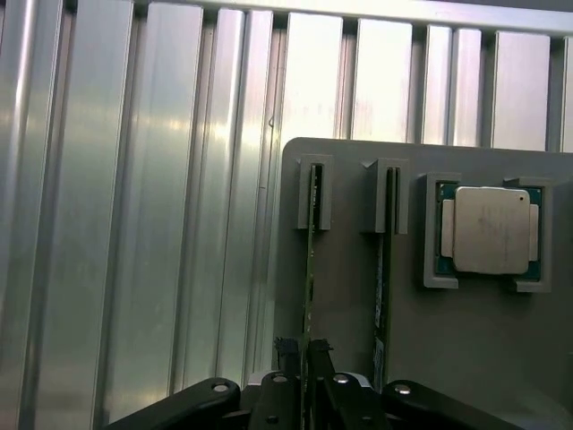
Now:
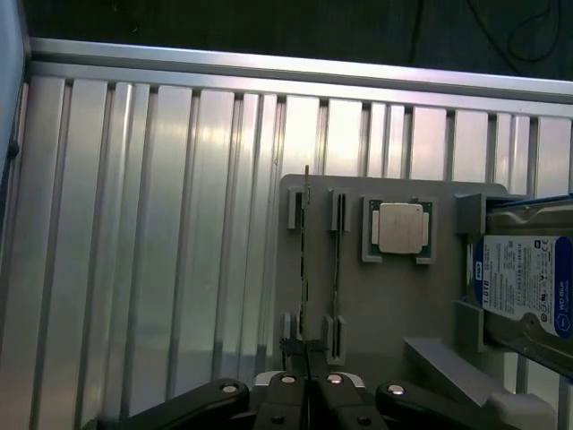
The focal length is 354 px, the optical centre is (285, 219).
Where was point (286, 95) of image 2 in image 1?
[289, 12]
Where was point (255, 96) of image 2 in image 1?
[238, 13]
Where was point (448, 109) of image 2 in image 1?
[554, 36]
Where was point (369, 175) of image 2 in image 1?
[426, 143]
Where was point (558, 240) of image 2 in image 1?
out of view
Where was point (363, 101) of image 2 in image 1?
[413, 23]
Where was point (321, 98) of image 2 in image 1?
[346, 19]
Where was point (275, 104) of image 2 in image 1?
[270, 27]
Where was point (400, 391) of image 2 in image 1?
on the gripper
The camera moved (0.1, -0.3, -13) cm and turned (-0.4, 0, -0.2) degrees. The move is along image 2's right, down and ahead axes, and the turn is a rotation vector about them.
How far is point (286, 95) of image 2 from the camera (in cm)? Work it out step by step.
Match in image 1: (289, 12)
Lens distortion: small
With the camera's turn undone = (289, 12) rotated by (0.4, 0, 0.2) degrees = (290, 9)
Disparity in y = 9 − 95 = -86 px
Pixels from centre = 9 − 219 = -210 px
Depth = (focal length × move down − pixels from centre × move ahead) ÷ disparity = (354 × (-0.3) − (-210) × (-13)) ÷ (-86) = (-106.2 − 2730) ÷ (-86) = -2836.2 ÷ (-86) = 33.0 cm
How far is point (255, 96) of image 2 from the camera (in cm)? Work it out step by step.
Match in image 1: (238, 13)
Lens distortion: small
With the camera's turn undone = (238, 13) rotated by (0.4, 0, 0.2) degrees = (239, 10)
Disparity in y = 10 − 96 = -86 px
Pixels from centre = 10 − 219 = -209 px
Depth = (focal length × move down − pixels from centre × move ahead) ÷ disparity = (354 × (-0.3) − (-209) × (-13)) ÷ (-86) = (-106.2 − 2717) ÷ (-86) = -2823.2 ÷ (-86) = 32.8 cm
